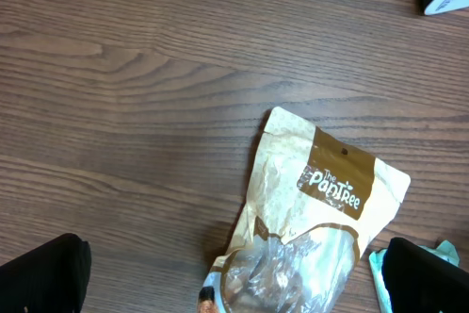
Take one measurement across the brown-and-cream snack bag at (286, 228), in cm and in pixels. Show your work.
Real size ~ 11.3 cm
Endpoints: (242, 211), (359, 257)
Size in pixels = sqrt((359 - 242)**2 + (257 - 211)**2) = 126 px
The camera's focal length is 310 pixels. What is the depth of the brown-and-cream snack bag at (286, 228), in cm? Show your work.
Distance from the camera = focal length * real size / size in pixels = 310 * 11.3 / 126 = 27.8 cm
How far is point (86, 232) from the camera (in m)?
0.30
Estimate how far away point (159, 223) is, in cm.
29.6
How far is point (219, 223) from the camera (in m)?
0.30
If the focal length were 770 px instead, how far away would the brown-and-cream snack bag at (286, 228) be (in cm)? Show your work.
Distance from the camera = focal length * real size / size in pixels = 770 * 11.3 / 126 = 69.1 cm
